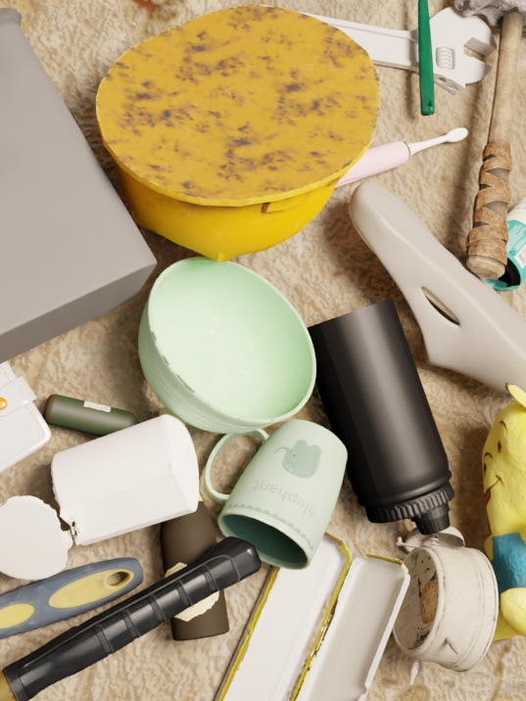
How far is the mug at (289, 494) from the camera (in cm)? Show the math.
Edges: (327, 429), (261, 561)
Physical size across the line of sight ≈ 12.2 cm
Apparent size = √((327 - 261)² + (561 - 429)²) = 148 px
Focal length ≈ 900 px
Depth = focal length · physical size / apparent size = 900 · 12.2 / 148 = 74.2 cm
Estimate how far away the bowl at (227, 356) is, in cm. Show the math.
Edges: (137, 350), (315, 350)
Physical size across the line of sight ≈ 14.2 cm
Apparent size = 315 - 137 = 178 px
Depth = focal length · physical size / apparent size = 900 · 14.2 / 178 = 71.8 cm
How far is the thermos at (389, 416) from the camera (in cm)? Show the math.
Edges: (347, 313), (423, 534)
Physical size across the line of sight ≈ 20.2 cm
Apparent size = √((423 - 347)² + (534 - 313)²) = 234 px
Depth = focal length · physical size / apparent size = 900 · 20.2 / 234 = 77.7 cm
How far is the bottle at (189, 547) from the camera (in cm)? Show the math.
Edges: (201, 498), (216, 635)
Physical size across the line of sight ≈ 11.1 cm
Apparent size = √((216 - 201)² + (635 - 498)²) = 138 px
Depth = focal length · physical size / apparent size = 900 · 11.1 / 138 = 72.4 cm
